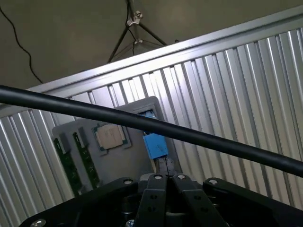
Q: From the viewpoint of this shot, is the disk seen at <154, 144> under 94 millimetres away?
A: No
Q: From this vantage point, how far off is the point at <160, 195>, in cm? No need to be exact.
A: Maybe 9 centimetres.
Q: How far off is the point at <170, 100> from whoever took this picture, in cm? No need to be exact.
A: Roughly 35 centimetres from the viewpoint.
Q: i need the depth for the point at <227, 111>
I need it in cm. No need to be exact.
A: Close to 35 centimetres.
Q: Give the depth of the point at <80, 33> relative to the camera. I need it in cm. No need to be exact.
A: The depth is 115 centimetres.
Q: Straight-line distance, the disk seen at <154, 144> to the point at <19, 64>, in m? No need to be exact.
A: 1.33 metres
